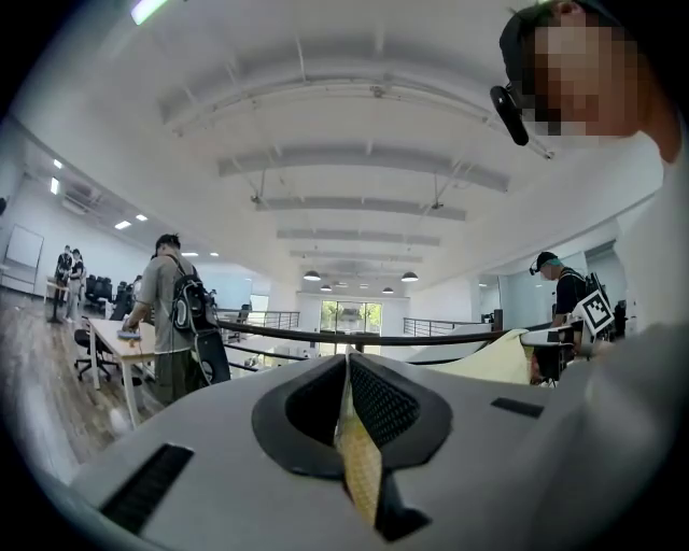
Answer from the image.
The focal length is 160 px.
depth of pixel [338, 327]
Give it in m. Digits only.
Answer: 7.59
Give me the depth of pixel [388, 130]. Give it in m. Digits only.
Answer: 1.92
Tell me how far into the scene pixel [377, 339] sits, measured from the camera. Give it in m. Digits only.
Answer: 1.33
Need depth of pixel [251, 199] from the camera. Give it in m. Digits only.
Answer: 2.38
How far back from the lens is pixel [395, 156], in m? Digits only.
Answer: 2.36
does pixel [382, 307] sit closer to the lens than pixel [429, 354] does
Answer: no
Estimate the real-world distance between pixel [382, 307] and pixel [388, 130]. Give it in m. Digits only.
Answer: 6.92
